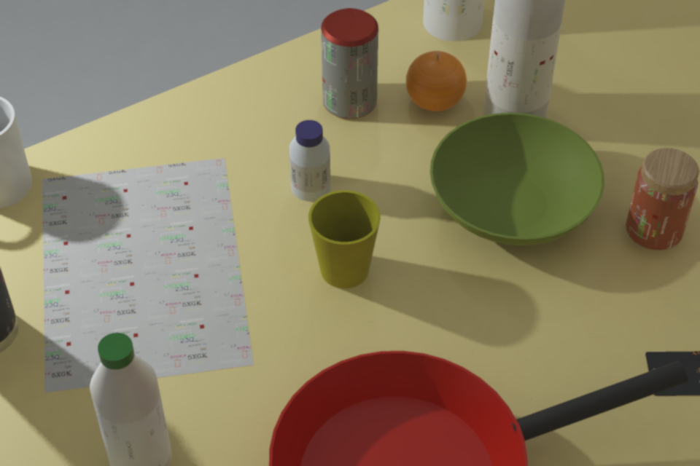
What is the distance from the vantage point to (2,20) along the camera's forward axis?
2.826 metres

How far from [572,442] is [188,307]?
16.57 inches

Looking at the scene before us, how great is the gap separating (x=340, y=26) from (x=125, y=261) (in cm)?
36.1

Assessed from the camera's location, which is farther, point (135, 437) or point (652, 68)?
point (652, 68)

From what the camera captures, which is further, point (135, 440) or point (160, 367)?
point (160, 367)

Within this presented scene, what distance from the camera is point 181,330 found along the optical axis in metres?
1.364

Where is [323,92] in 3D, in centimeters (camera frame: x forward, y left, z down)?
(156.3, 3.2, -16.8)

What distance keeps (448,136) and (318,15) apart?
4.643ft

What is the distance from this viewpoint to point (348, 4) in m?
2.861

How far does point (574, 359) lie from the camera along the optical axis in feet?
4.400

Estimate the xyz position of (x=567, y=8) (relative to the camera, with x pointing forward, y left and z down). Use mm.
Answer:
(1704, -283, -292)

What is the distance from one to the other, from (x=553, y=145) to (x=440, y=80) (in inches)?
6.01

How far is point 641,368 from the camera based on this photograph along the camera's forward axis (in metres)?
1.333

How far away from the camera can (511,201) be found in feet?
4.849

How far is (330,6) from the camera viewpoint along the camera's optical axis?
9.370 feet

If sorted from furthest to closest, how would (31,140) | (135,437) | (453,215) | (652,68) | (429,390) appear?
(31,140) → (652,68) → (453,215) → (429,390) → (135,437)

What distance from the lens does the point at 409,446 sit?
126.9 cm
